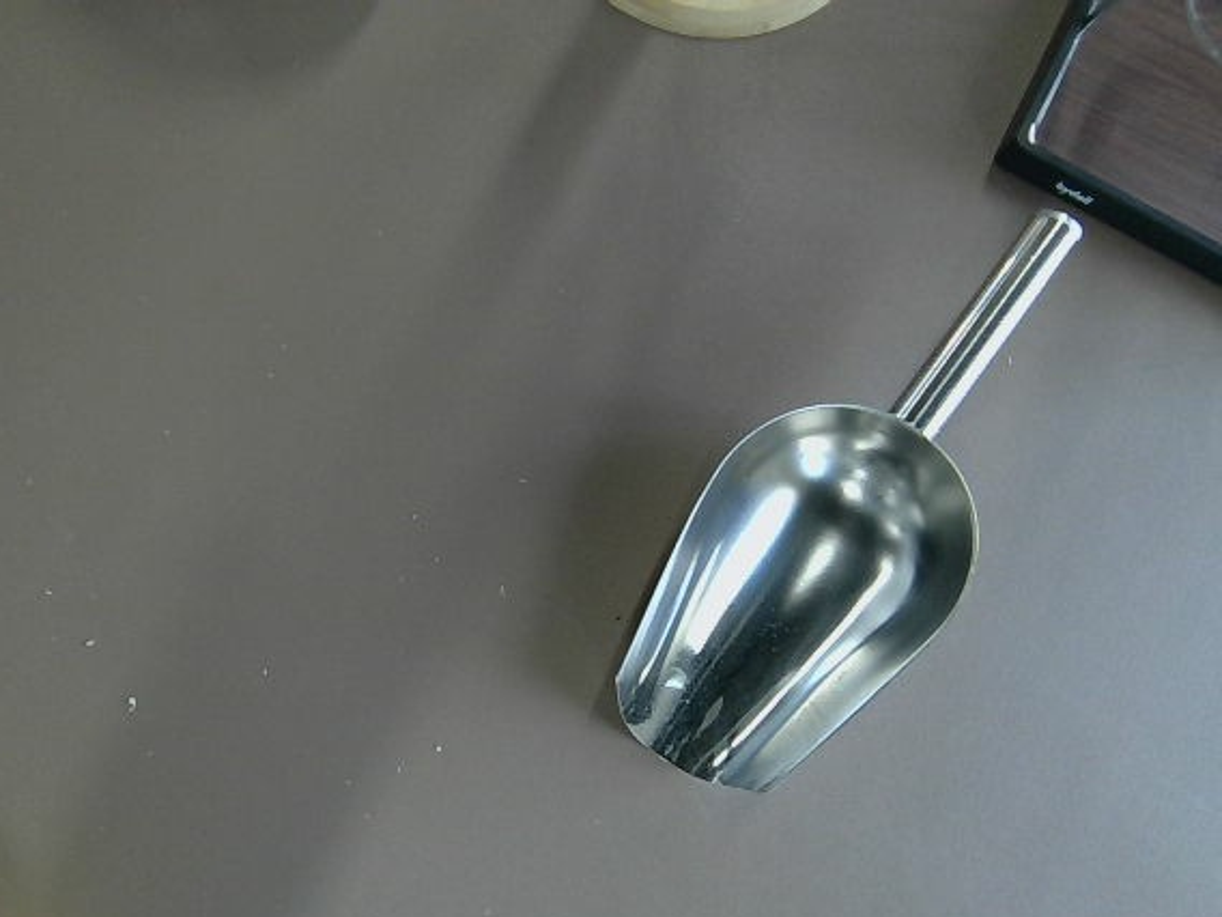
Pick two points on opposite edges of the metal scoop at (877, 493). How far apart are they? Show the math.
Real span ≈ 8.5 cm
Endpoints: (765, 426), (975, 552)
Apparent span = √((975 - 765)² + (552 - 426)²) = 245 px
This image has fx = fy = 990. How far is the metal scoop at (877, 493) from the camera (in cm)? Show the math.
Depth = focal length × real span / apparent span = 990 × 8.5 / 245 = 34.3 cm
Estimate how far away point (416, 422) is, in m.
0.385
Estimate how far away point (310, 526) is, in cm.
37.7
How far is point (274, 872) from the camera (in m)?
0.362
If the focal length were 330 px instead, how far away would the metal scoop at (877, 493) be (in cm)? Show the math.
Depth = focal length × real span / apparent span = 330 × 8.5 / 245 = 11.4 cm
